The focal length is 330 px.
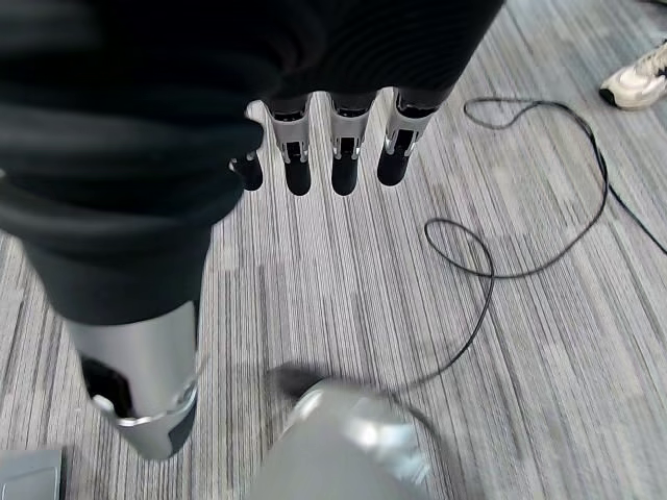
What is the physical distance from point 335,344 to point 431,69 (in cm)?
56.5

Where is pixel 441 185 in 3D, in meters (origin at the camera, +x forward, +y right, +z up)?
(0.729, 0.276, 0.176)

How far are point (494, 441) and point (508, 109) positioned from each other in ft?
2.438

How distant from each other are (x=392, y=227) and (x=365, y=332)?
23.0 cm

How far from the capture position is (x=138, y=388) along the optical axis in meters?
0.066

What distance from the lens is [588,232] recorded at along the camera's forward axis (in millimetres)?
672

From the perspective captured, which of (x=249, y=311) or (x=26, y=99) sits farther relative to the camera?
(x=249, y=311)

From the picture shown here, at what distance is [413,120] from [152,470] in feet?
2.199

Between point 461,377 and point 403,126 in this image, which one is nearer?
point 403,126

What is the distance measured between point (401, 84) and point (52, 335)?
2.617ft

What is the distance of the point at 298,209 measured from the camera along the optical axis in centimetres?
71.7

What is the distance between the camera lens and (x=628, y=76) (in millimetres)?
786

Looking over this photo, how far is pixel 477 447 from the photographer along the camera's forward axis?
21.21 inches

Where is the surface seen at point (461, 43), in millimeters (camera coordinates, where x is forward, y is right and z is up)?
(73, 32, 49)

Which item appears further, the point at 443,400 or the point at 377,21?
the point at 443,400

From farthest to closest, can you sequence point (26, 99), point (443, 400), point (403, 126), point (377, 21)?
point (443, 400), point (403, 126), point (377, 21), point (26, 99)

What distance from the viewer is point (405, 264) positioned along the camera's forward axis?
660 millimetres

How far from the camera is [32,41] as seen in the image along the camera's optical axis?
0.035 meters

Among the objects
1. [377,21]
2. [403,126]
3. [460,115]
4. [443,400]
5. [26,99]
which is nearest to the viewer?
[26,99]

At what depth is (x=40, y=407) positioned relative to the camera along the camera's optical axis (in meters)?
0.599

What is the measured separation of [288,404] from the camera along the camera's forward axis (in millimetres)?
578

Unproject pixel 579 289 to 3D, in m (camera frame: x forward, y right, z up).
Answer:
(0.632, 0.505, -0.045)

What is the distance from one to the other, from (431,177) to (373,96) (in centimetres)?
69.0
